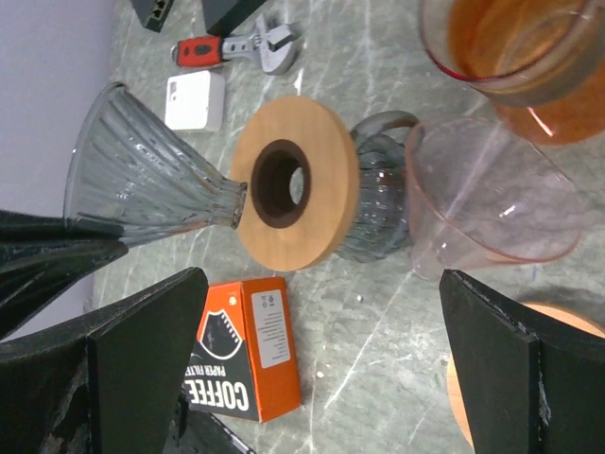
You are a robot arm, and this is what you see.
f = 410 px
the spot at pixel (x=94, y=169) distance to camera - 9 inches
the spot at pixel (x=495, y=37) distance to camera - 10 inches
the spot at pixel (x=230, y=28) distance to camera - 20 inches
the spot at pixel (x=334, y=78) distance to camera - 15 inches
